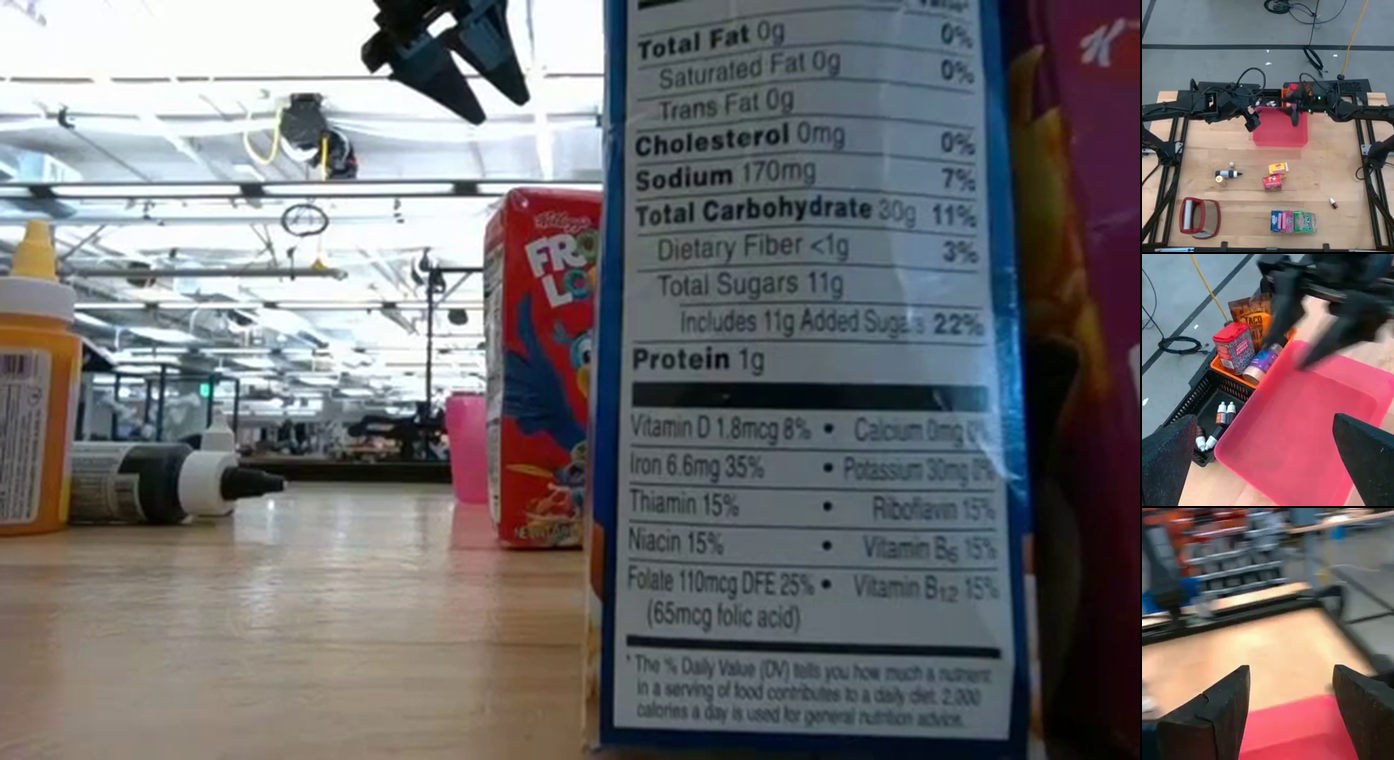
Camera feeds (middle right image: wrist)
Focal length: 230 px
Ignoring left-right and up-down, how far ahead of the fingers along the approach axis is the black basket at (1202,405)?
12.3 inches
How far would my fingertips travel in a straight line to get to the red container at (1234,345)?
12.5 inches
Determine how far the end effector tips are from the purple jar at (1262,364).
12.6 inches
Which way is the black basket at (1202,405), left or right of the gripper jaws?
left
